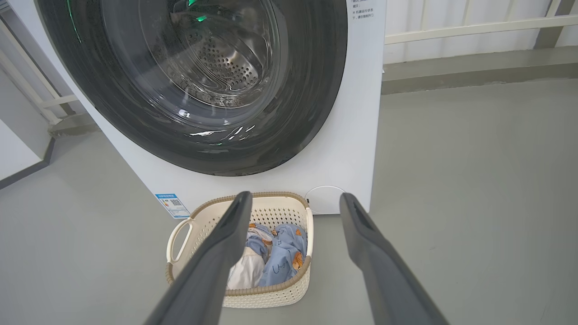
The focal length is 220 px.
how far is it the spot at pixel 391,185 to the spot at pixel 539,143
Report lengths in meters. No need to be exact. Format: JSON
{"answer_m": 0.50}
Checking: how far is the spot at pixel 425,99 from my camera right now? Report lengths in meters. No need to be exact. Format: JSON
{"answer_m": 1.00}
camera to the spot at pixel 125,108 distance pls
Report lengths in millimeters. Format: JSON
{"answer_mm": 426}
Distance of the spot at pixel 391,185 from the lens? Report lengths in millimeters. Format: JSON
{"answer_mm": 648}
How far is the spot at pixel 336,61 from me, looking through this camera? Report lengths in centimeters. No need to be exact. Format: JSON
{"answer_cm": 32}
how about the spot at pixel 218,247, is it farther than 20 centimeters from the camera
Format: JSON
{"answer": false}
